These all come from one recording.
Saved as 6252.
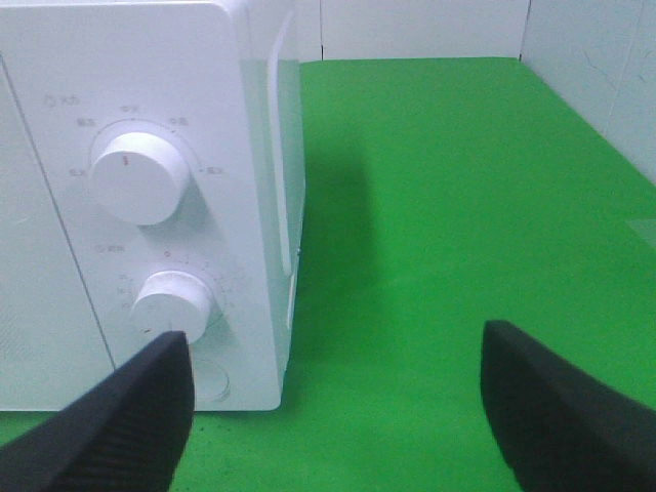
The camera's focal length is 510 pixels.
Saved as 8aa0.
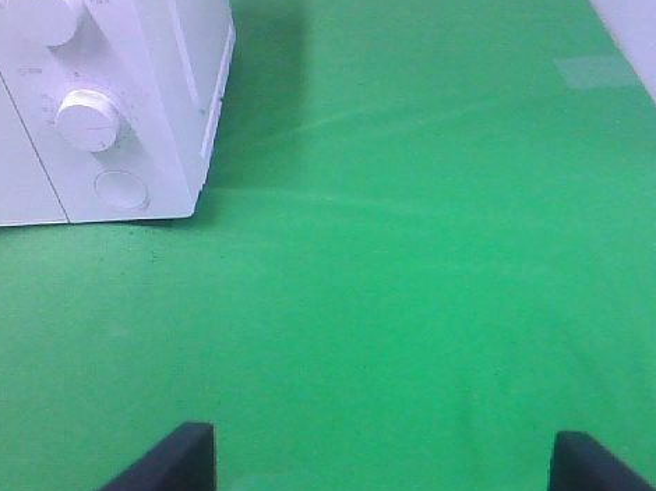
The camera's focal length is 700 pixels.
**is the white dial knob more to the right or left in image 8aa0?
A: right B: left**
B

